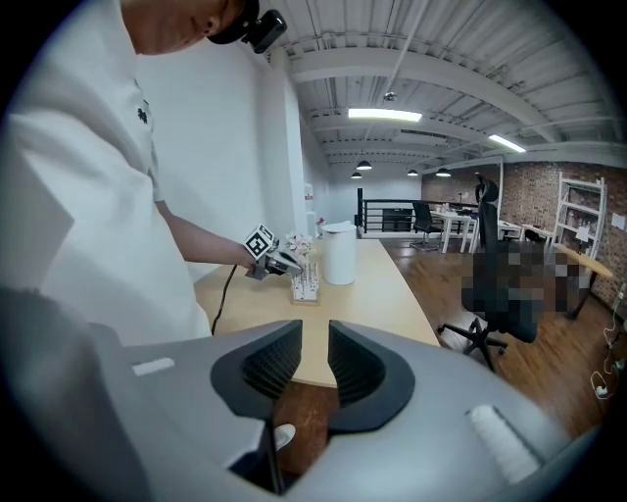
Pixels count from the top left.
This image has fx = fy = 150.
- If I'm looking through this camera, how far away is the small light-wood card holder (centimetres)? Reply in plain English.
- About 48.8 cm from the camera.
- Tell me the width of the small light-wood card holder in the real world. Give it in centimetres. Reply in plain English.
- Probably around 8.7 cm.
